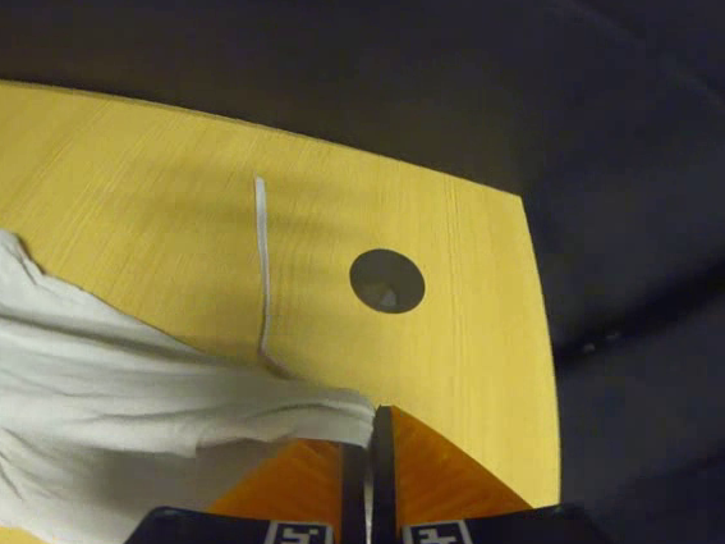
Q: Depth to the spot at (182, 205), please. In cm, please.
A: About 29.1 centimeters from the camera.
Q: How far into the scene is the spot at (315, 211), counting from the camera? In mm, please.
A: Estimated at 332 millimeters.
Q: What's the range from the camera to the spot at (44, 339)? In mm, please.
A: Depth: 182 millimeters.
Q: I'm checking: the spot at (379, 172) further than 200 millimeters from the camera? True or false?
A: true
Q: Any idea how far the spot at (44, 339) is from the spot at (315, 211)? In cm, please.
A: ~23.4 centimeters
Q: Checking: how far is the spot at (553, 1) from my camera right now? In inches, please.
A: About 7.8 inches.
